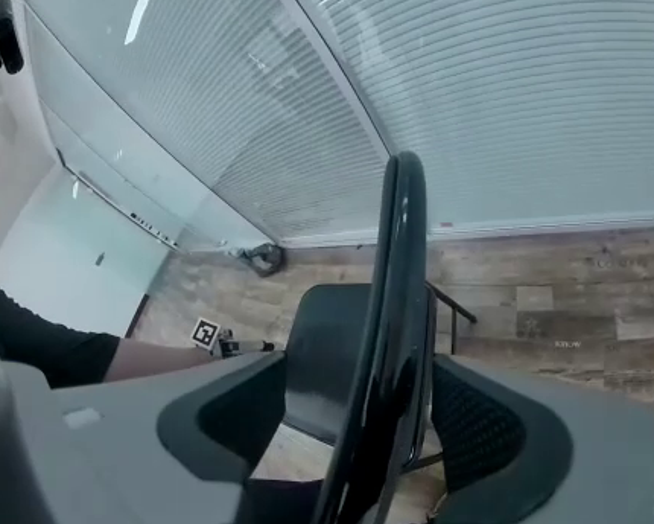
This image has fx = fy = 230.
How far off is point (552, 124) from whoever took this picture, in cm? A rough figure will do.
37 centimeters

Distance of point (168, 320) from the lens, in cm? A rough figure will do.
241 centimeters

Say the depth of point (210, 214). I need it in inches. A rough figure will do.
66 inches

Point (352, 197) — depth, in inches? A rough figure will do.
39 inches

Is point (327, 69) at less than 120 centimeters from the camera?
Yes

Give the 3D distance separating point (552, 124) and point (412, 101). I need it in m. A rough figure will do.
0.40 meters

